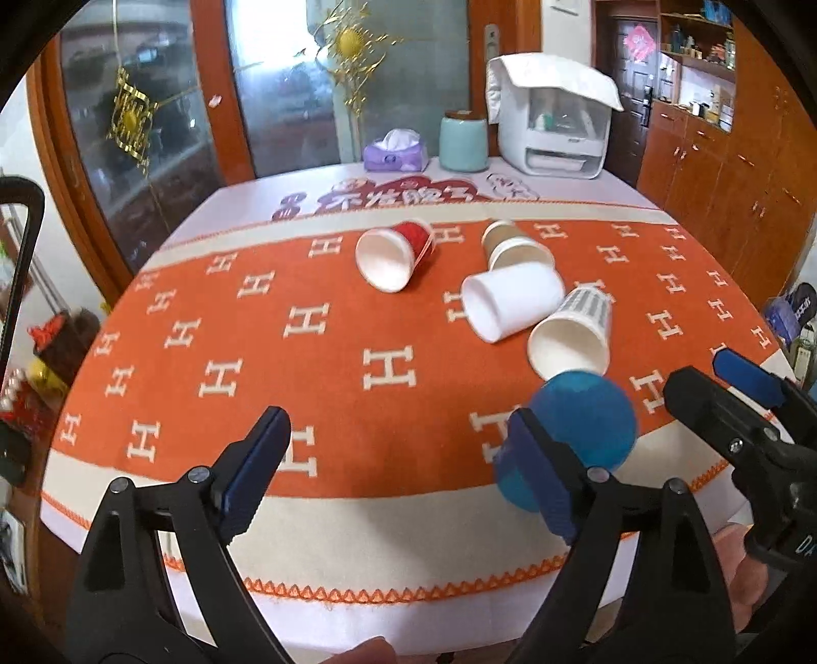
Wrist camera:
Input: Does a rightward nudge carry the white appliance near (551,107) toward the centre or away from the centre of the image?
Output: away from the centre
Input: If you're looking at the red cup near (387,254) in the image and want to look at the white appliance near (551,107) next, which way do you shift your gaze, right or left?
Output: right
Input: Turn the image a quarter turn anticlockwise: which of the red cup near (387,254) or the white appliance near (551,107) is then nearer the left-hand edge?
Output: the white appliance
